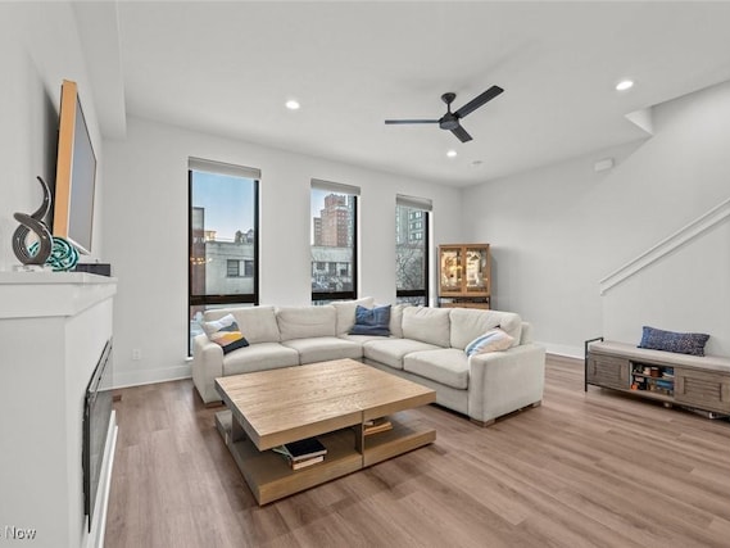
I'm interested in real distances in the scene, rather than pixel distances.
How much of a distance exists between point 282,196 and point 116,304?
90.1 inches

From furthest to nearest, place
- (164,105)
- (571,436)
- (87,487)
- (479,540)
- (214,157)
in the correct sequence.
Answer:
(214,157)
(164,105)
(571,436)
(479,540)
(87,487)

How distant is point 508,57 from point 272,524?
3.48 meters

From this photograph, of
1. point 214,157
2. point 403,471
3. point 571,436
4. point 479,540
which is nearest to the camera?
point 479,540

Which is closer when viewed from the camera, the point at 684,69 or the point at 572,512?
the point at 572,512

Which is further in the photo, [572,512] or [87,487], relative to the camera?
[572,512]

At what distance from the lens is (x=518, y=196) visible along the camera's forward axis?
5.98 metres

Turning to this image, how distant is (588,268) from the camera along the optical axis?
5.02 meters

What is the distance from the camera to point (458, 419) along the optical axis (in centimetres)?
302

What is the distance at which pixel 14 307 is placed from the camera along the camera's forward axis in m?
0.91

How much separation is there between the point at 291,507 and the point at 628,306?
4090 millimetres

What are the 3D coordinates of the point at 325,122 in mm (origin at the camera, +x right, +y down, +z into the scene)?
(-436, -1686, 4025)

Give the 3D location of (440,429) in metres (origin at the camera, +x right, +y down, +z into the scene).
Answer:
(0.60, 1.22, 2.82)

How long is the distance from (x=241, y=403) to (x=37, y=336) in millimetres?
1500

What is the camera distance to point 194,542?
1662mm

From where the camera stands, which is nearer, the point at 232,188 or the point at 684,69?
the point at 684,69

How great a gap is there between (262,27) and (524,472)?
338 centimetres

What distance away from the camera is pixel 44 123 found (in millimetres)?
1542

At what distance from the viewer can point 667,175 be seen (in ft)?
13.8

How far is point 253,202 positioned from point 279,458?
3.49m

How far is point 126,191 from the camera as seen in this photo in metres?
3.97

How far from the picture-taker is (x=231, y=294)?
4.65 metres

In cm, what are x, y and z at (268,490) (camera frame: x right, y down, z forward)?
(-50, 114, 192)
